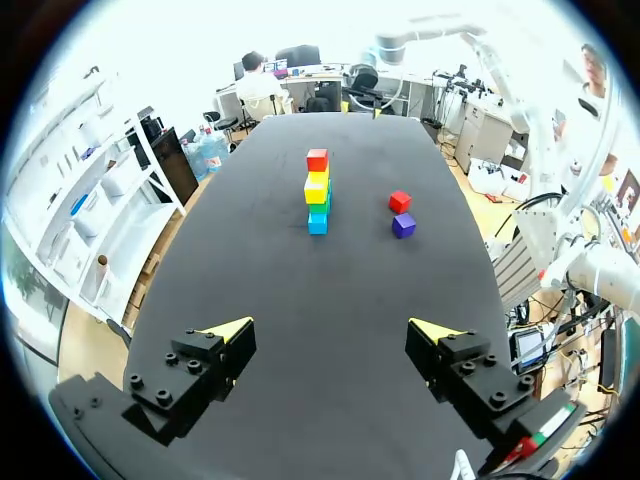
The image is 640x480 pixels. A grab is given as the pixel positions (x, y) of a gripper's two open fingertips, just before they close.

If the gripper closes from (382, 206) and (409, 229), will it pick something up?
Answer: No

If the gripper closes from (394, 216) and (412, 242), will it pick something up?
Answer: Yes

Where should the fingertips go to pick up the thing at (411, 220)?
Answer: [[390, 215], [418, 241]]

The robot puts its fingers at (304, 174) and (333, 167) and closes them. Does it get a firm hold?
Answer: Yes

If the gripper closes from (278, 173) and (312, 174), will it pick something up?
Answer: No

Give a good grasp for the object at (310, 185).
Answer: [[299, 172], [335, 174]]

